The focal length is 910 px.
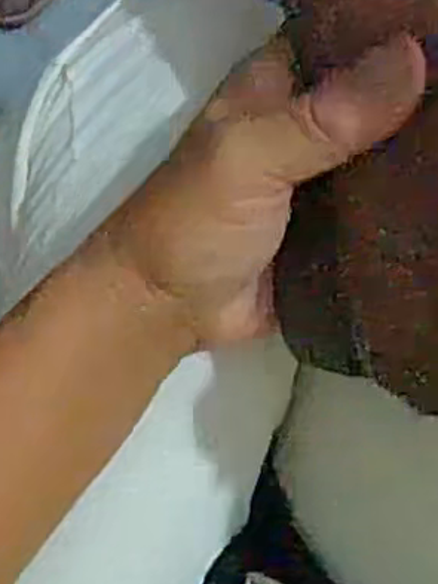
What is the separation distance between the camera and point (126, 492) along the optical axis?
1.050 ft

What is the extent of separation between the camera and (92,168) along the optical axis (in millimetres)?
326

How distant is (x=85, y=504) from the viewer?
31.2 cm

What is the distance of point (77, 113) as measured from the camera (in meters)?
0.329

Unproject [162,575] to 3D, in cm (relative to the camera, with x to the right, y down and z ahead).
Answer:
(-2.2, 10.5, 34.4)

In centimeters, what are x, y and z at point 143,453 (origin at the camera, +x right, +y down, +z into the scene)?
(-2.7, 5.6, 31.8)

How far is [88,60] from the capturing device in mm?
329

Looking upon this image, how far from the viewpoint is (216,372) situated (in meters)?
0.321

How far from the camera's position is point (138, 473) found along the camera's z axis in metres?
0.320

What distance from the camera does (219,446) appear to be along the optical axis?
13.37 inches

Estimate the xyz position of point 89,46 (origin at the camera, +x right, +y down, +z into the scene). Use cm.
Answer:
(-4.8, -9.0, 33.0)

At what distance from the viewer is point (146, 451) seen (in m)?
0.318
